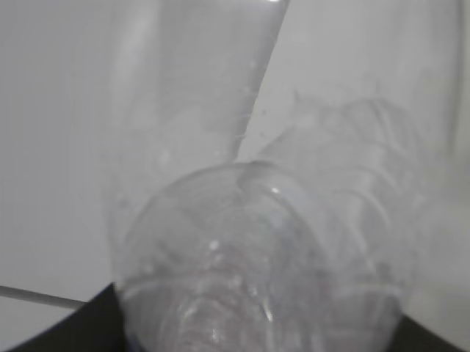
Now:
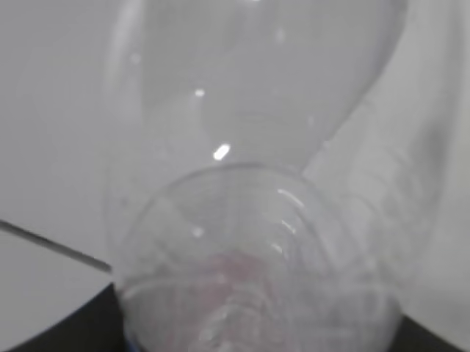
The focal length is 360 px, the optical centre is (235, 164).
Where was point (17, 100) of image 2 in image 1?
out of view
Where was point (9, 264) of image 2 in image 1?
out of view
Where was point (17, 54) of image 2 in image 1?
out of view
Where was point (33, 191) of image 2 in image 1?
out of view
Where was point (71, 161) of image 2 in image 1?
out of view
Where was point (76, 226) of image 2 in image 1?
out of view
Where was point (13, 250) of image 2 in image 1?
out of view
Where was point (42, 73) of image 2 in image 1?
out of view
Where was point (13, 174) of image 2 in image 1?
out of view
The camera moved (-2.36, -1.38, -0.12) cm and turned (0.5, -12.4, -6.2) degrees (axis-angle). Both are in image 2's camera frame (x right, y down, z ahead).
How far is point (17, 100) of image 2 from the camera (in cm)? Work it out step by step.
Same point in image 1: out of view, so can't triangulate
Depth by eye ≈ 31.0 cm
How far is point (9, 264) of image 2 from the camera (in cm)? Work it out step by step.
Same point in image 1: out of view, so can't triangulate
Depth by eye ≈ 31.3 cm
